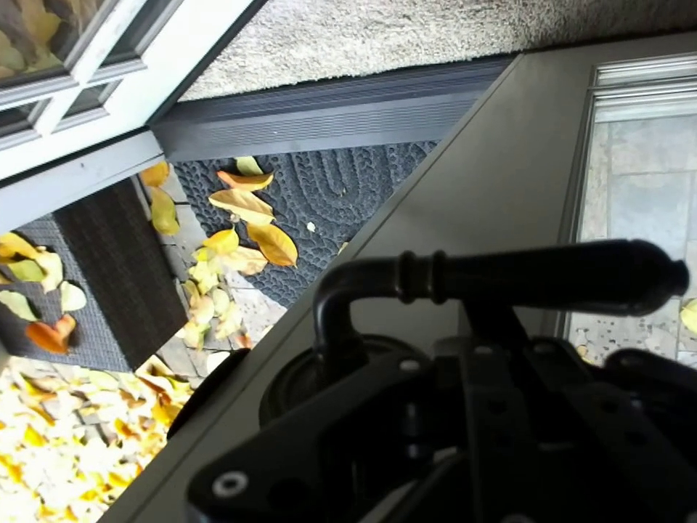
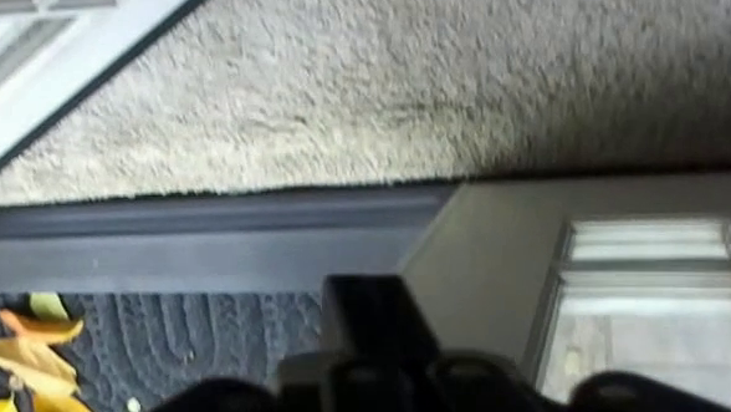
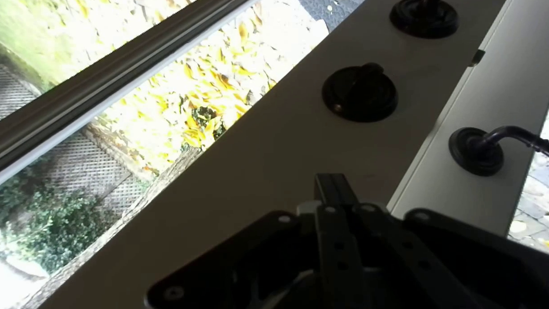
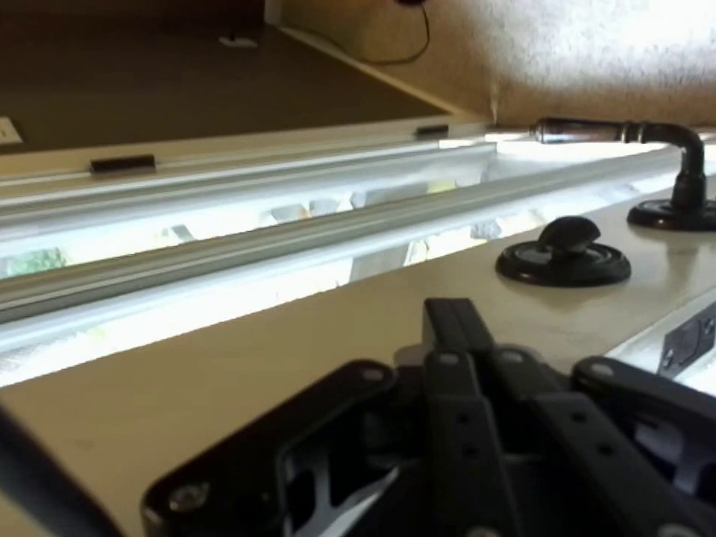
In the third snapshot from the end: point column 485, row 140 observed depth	119.1 cm.
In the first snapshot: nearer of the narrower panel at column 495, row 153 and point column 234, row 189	The narrower panel at column 495, row 153.
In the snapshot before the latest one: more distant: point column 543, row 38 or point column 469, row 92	Point column 543, row 38.
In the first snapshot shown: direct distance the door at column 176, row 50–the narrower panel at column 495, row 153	85.2 cm.
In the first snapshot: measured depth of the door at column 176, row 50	108.8 cm.
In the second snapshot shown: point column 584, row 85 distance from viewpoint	114.7 cm.
